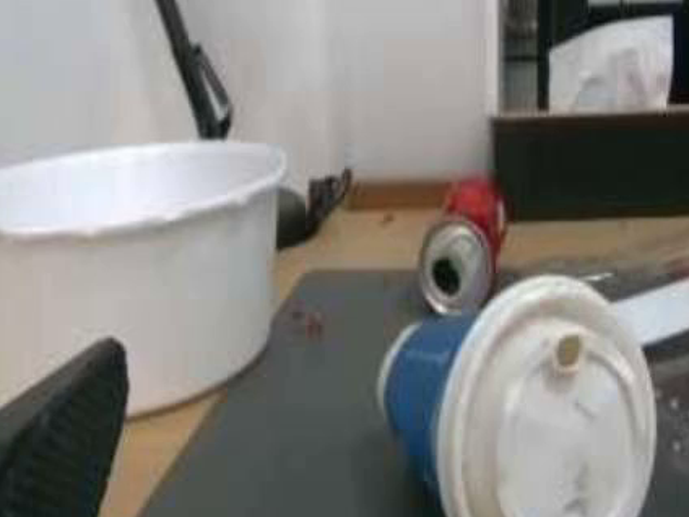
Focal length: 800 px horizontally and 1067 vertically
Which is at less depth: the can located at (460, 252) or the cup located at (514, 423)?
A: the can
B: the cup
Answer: B
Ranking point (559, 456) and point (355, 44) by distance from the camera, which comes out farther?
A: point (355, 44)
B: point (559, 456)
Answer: A
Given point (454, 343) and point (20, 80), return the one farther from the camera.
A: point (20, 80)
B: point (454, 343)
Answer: A
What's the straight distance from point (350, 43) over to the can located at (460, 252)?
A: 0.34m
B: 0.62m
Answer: A
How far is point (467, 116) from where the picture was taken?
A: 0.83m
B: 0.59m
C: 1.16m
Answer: A
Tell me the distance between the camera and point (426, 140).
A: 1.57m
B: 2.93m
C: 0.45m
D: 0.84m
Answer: D
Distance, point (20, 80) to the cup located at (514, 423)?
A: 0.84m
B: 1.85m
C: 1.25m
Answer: A
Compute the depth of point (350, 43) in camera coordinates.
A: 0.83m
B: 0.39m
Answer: A
